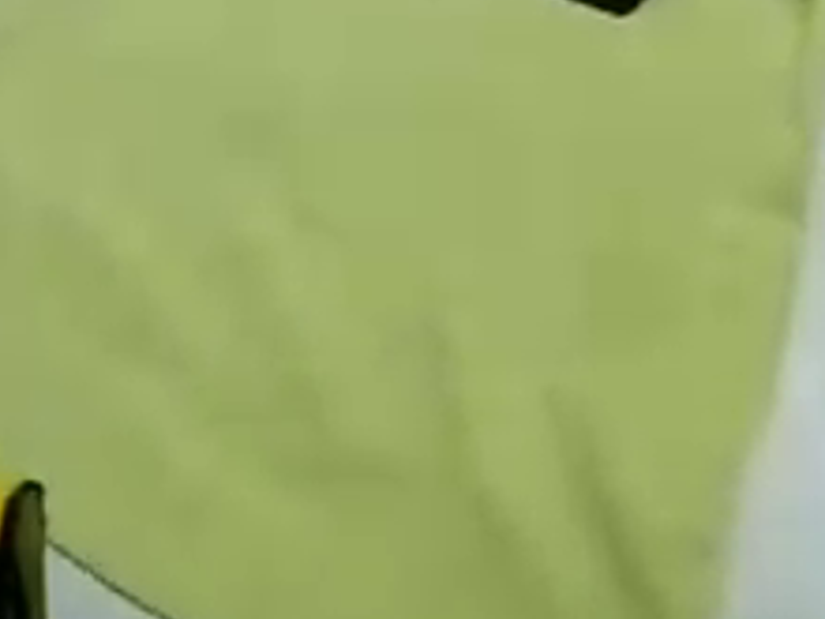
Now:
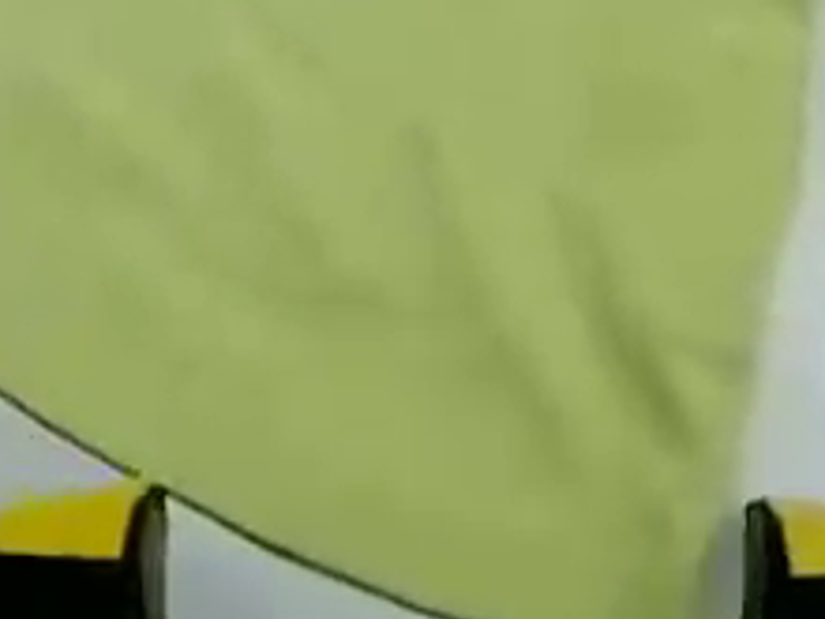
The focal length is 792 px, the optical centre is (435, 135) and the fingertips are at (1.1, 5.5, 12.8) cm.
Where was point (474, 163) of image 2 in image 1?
[476, 350]
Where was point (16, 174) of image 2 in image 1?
[42, 310]
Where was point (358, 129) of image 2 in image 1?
[368, 307]
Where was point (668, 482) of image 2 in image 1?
out of view
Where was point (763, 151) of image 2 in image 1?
[748, 350]
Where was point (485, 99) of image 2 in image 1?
[490, 287]
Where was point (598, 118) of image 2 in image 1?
[595, 307]
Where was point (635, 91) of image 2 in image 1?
[632, 287]
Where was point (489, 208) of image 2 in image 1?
[489, 394]
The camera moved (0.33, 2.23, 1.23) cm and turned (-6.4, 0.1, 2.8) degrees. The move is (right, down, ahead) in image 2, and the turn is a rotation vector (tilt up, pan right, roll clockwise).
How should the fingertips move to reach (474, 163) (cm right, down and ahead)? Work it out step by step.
In image 1: (476, 350)
Lens distortion: too large to triangulate
Estimated depth: about 16.3 cm
Right of the camera = (x - centre x) * depth / focal length = (474 - 435) * 16.3 / 792 = 0.8 cm
Down from the camera = (y - centre y) * depth / focal length = (163 - 135) * 16.3 / 792 = 0.6 cm
From the fingertips = (right, down, depth) - fingertips = (0.8, 0.6, 16.3) - (1.1, 5.5, 12.8) = (-0.3, -4.9, 3.5) cm
Would closing now pinch that exact spot? no
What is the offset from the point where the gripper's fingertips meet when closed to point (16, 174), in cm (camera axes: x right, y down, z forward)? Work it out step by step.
In image 1: (42, 310)
Lens distortion: too large to triangulate
Estimated depth: about 18.7 cm
Right of the camera: about -11.0 cm
Down from the camera: about 1.0 cm
From the fingertips = (right, down, depth) - fingertips = (-11.0, 1.0, 18.7) - (1.1, 5.5, 12.8) = (-12.1, -4.5, 5.9) cm
Would closing now pinch that exact spot? no
